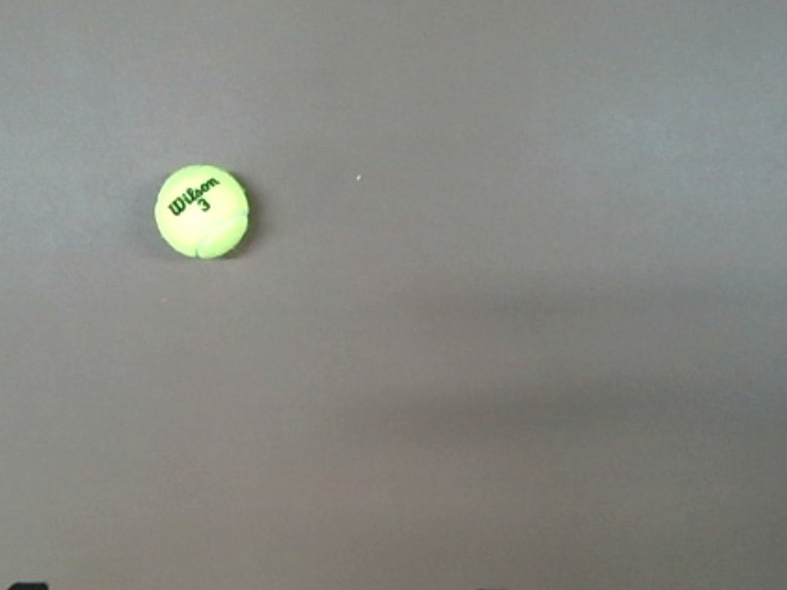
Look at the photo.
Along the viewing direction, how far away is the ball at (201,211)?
51.1 cm

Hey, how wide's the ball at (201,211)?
6.7 cm

